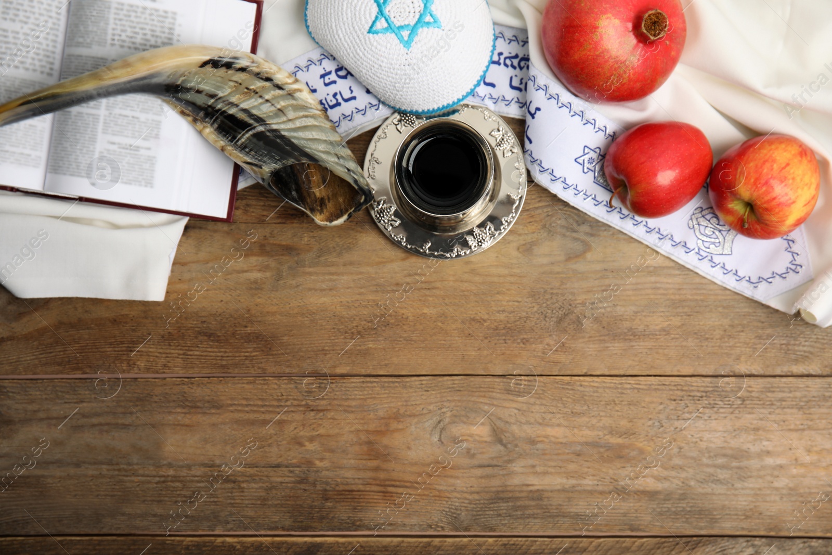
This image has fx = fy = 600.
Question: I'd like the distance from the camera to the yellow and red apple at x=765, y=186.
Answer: I'd say 396 millimeters.

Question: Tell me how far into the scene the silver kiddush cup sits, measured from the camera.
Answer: I'd say 416 millimeters.

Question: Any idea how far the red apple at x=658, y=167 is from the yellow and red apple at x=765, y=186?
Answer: Best guess: 70 millimeters.

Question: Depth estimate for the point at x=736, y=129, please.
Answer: Roughly 433 millimeters.

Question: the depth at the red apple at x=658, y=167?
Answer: It's about 398 millimeters away.

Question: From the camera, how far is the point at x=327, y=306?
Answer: Maybe 445 millimeters.

